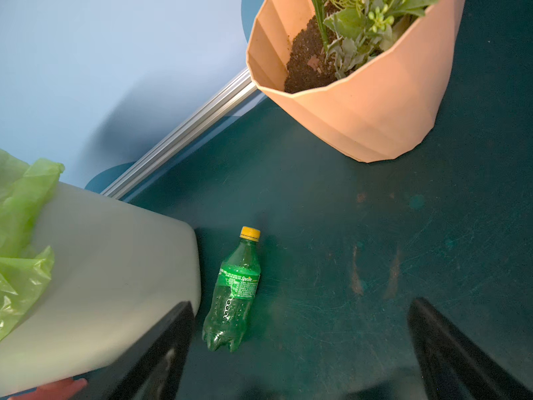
Tell me how the hand must move, in its own frame, to be at the peach flower pot at pixel <371, 114>. Tell me briefly. 0.070 m right, 0.050 m up and 0.136 m forward from the fingertips.
does the bin at pixel <112, 277> fall within 0.22 m of gripper tips
True or false? false
The green bottle at pixel <233, 294>, relative to the gripper: left side or right side? Tell me briefly. Should be left.
